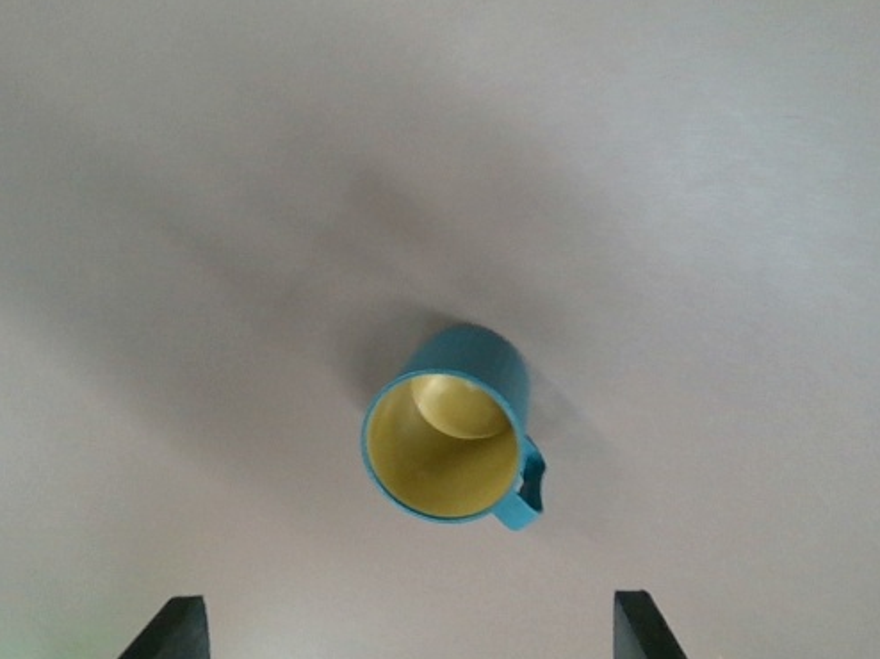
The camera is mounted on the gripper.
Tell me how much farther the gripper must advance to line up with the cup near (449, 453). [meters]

0.240 meters from the fingertips.

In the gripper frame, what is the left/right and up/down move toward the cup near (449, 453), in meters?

In the gripper's frame, pointing the fingers straight at the cup near (449, 453) calls for a shift of 0.009 meters to the right and 0.027 meters down.

